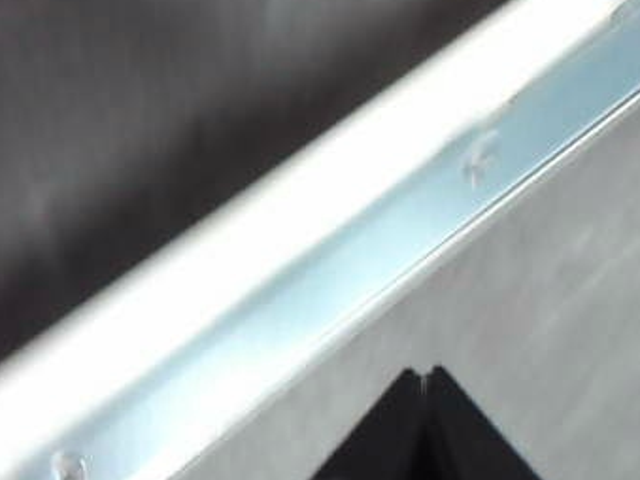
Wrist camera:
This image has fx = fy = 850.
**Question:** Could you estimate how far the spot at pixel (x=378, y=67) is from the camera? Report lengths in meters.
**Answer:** 0.260 m

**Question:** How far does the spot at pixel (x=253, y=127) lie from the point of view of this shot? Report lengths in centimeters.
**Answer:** 25.3 cm

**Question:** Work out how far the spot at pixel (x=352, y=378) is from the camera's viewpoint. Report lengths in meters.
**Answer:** 0.261 m

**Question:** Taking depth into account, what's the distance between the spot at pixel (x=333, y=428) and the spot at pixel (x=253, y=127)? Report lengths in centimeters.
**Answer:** 9.2 cm

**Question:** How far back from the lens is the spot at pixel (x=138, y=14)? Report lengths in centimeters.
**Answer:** 24.7 cm

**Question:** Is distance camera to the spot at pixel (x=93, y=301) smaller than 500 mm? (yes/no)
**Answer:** yes

